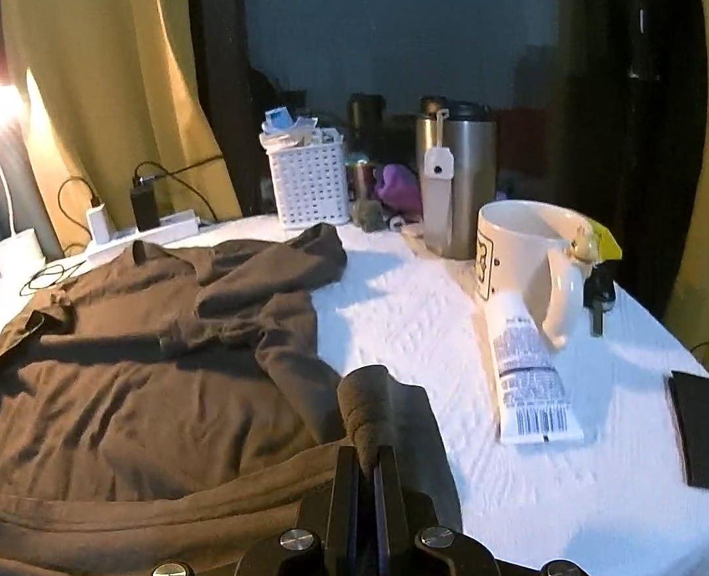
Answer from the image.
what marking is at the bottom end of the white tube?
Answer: a barcode
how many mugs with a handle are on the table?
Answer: just one
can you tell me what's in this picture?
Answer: a gripper is over a brown garment spread on a white-covered table, with a mug, a white tube, a steel tumbler and a white basket nearby, in front of a dark window with yellow curtains.
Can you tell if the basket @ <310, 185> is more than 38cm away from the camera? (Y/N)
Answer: Y
